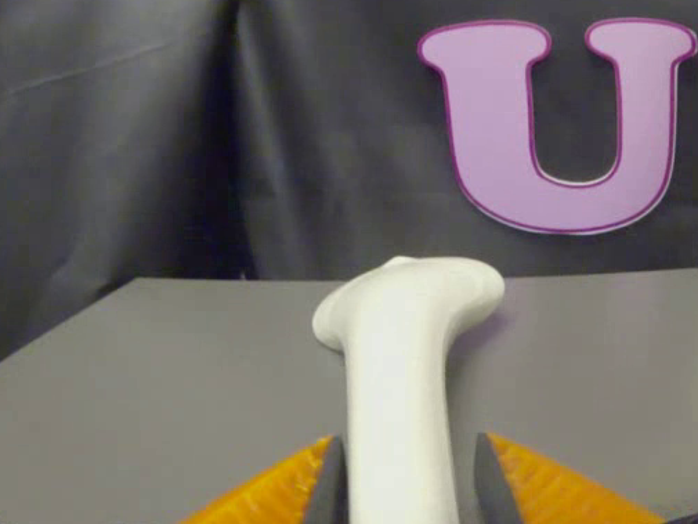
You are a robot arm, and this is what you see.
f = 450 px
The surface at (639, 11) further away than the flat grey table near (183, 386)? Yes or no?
Yes
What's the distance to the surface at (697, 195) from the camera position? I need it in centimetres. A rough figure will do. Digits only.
43
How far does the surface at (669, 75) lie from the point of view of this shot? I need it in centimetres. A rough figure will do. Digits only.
37
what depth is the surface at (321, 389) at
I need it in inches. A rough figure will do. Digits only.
8
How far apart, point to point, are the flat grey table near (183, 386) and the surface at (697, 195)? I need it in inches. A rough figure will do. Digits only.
23
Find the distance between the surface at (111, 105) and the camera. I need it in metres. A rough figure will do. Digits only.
0.41
